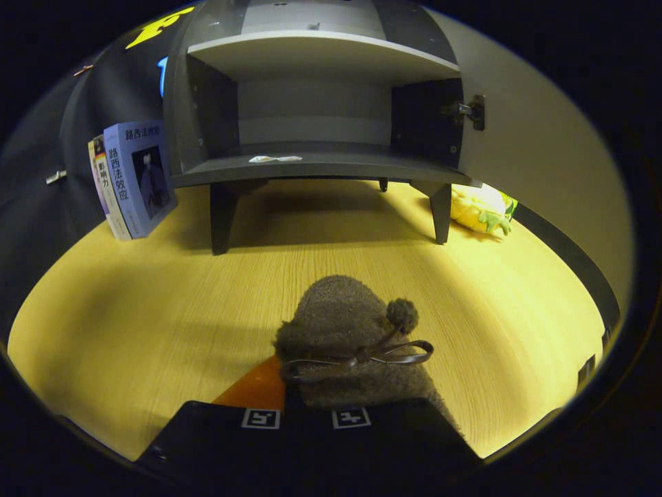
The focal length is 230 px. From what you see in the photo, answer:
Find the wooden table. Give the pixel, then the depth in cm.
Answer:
(137,311), 16.5 cm

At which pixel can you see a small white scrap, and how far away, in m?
(267, 159), 0.220 m

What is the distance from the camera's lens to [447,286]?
24.8 centimetres

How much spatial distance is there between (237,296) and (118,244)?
294mm

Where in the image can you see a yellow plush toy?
(482, 206)

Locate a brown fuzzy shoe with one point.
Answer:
[344, 324]

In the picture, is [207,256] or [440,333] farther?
[207,256]

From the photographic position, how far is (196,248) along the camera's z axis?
27.7 centimetres

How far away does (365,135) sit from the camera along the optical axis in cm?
44.8

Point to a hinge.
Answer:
(472, 110)

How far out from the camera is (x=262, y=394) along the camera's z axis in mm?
82

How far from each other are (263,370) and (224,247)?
8.20 inches

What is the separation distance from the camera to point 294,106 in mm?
383

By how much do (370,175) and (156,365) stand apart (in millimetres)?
289

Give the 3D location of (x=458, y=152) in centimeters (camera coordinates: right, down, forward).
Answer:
(17.3, -14.6, 24.2)

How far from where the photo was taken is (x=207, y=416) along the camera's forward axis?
0.050m

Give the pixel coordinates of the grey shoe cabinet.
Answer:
(316,169)

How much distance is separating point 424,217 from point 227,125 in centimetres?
41.9

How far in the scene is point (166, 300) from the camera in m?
0.188

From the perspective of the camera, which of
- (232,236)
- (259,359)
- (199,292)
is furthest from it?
(232,236)

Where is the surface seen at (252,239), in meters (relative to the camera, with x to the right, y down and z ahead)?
(-0.111, -0.016, 0.307)

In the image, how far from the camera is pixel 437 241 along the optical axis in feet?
1.092

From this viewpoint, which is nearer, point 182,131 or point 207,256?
point 182,131
